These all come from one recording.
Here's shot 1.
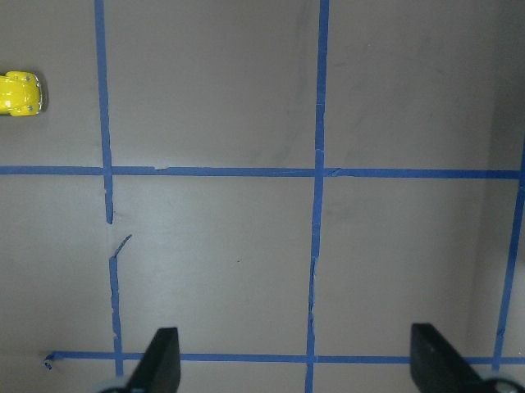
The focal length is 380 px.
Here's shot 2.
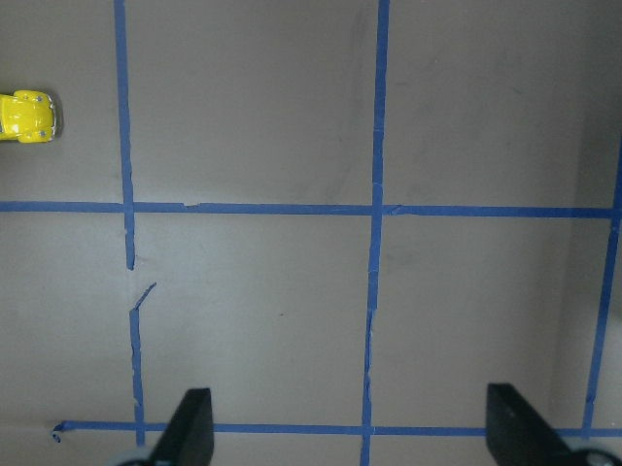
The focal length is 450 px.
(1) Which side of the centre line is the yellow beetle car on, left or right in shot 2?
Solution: left
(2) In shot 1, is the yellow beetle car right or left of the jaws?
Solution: left
